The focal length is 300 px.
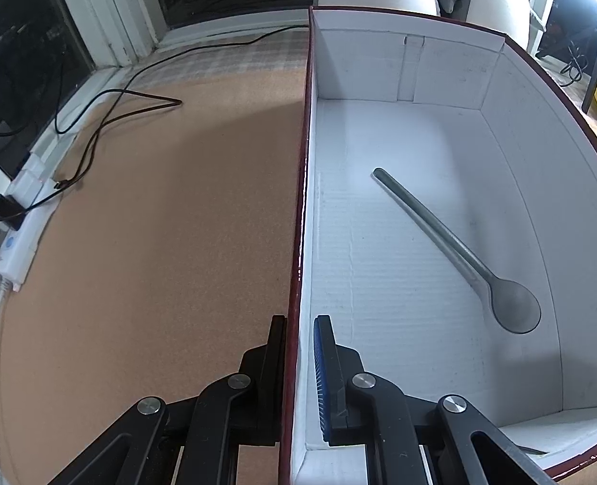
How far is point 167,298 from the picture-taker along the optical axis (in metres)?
0.189

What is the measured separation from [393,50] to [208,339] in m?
0.283

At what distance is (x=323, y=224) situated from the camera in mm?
205

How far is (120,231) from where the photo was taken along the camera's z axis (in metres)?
0.222

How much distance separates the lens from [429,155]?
0.231 m

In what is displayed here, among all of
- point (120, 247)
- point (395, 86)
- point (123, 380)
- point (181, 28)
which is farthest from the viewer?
point (181, 28)

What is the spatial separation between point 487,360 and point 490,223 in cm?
10.5

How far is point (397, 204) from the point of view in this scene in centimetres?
20.9

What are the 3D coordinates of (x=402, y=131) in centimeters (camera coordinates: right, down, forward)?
(9.6, -10.3, 24.8)

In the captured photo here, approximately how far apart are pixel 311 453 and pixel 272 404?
0.300 feet

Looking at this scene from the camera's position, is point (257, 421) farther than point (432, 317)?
No

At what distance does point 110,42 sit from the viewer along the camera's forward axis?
0.353 metres

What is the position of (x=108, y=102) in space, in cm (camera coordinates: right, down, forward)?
(-29.2, -21.7, 34.5)

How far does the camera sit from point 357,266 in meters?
0.189

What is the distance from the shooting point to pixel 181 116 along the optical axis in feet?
0.955

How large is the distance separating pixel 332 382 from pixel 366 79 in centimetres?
27.2

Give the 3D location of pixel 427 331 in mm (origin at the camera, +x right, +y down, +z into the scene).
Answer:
(80, 55, 164)

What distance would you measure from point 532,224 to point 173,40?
23.76 inches

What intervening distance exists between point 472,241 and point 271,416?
0.616ft

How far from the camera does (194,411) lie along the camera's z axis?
0.065m

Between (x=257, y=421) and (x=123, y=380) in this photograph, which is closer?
(x=257, y=421)

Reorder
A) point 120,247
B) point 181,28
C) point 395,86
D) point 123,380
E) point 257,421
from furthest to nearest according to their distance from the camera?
point 181,28 > point 395,86 > point 120,247 > point 123,380 > point 257,421

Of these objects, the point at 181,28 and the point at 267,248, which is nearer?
the point at 267,248
